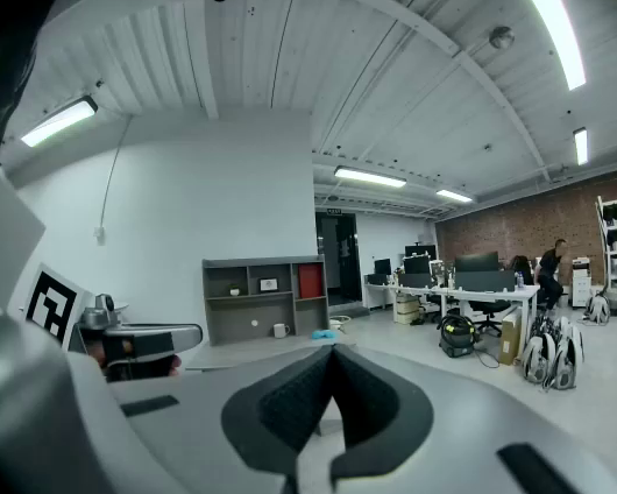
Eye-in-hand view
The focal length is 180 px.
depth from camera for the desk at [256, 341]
117 cm.
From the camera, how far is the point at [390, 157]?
253 cm.
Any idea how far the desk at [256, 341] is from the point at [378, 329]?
260 cm.
